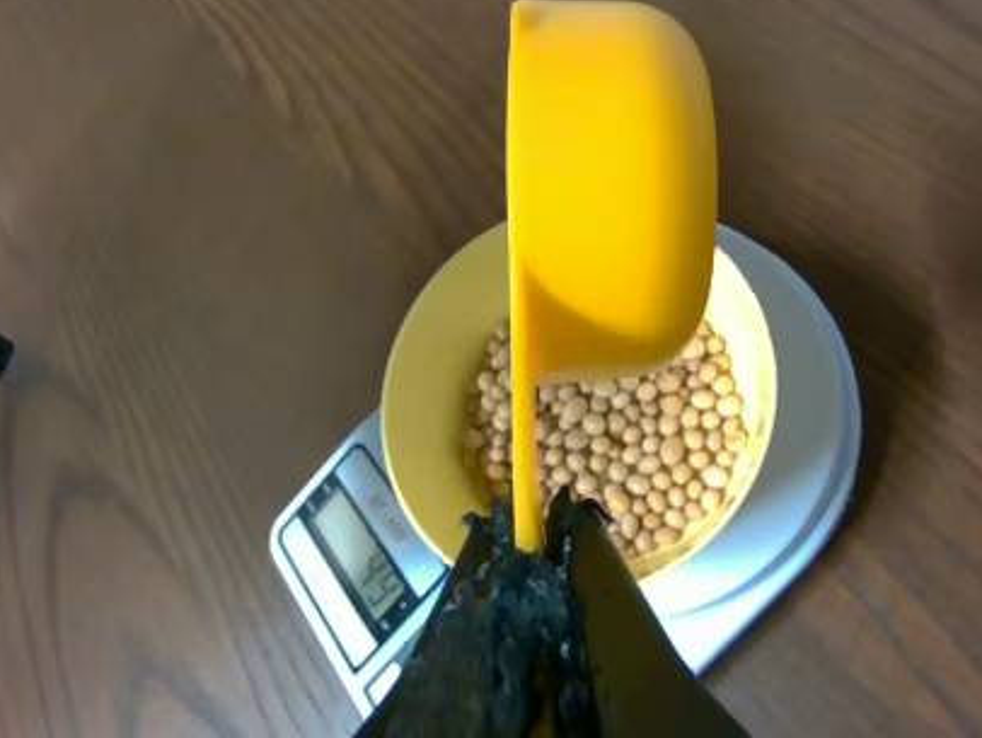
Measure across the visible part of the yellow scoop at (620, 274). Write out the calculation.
Real size: about 2.7 cm
Edge pixels: (511, 274), (709, 274)
Apparent size = 709 - 511 = 198 px
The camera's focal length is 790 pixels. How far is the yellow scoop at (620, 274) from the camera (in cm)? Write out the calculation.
Distance = focal length * real size / apparent size = 790 * 2.7 / 198 = 10.8 cm
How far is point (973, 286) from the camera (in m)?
0.273
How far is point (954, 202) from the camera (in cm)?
28.7
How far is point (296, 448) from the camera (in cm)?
35.5
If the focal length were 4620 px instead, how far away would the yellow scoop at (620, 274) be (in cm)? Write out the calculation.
Distance = focal length * real size / apparent size = 4620 * 2.7 / 198 = 63.0 cm
